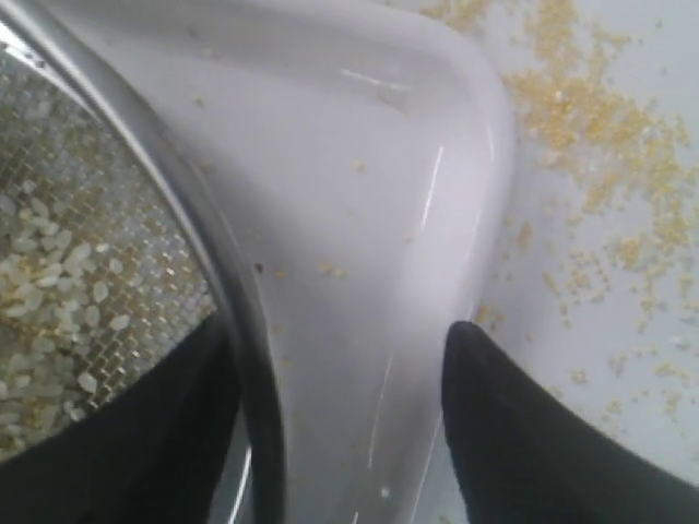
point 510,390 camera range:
0.10 metres.
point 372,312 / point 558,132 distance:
0.07 metres.
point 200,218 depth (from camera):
0.13 metres.
